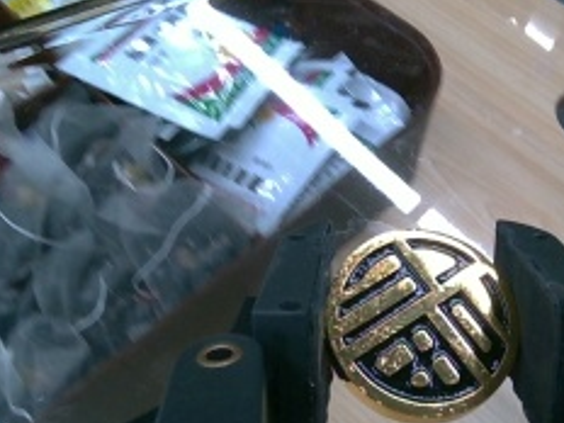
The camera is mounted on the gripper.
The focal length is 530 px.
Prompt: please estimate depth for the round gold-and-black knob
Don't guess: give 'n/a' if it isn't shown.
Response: ~8.7 cm

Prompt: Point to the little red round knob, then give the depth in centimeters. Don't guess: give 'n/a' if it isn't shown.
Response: n/a

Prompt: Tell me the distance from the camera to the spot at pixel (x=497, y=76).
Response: ~32.0 cm

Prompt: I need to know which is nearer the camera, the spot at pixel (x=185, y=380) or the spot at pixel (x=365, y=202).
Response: the spot at pixel (x=185, y=380)

